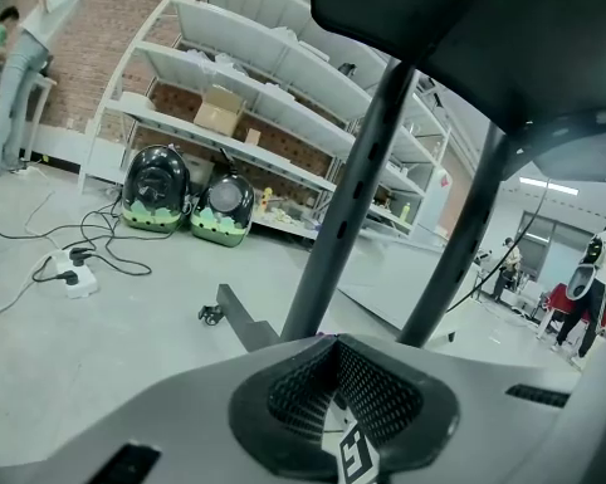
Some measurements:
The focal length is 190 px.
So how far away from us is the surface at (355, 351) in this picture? 8.4 centimetres.
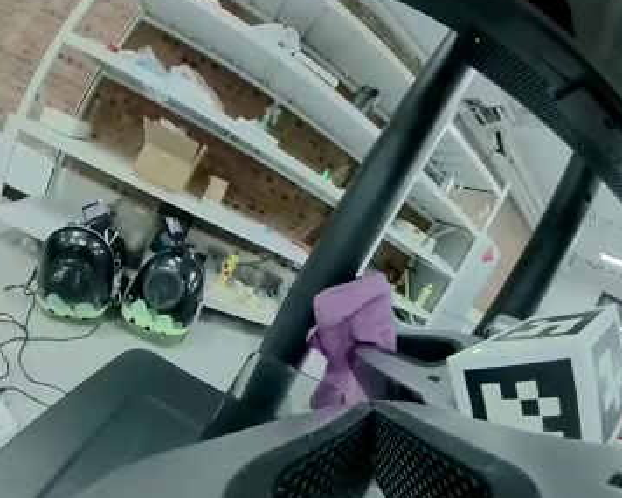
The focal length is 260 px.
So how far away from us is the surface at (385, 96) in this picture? 181.9 centimetres.
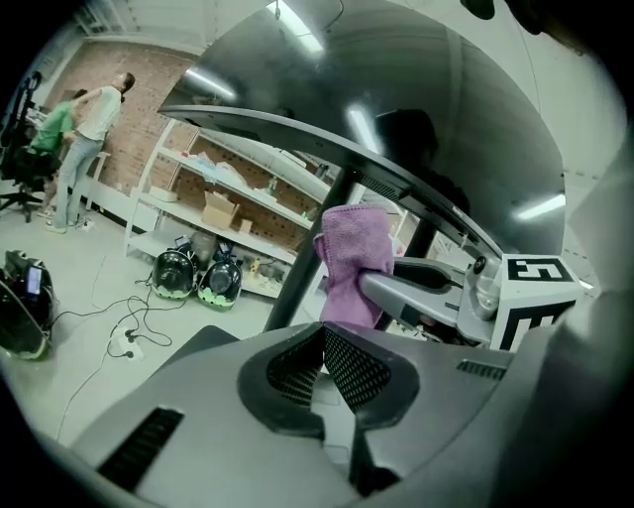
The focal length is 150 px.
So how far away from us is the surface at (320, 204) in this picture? 225.7 centimetres.
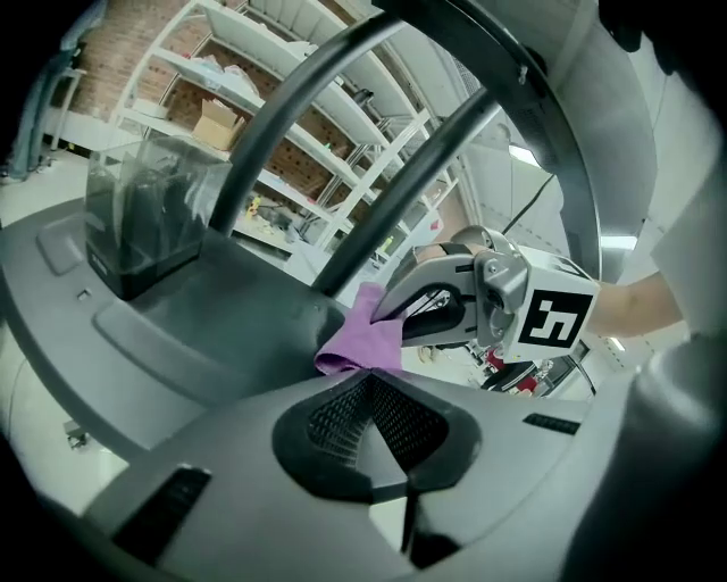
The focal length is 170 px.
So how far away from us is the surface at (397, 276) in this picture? 16.6 centimetres.
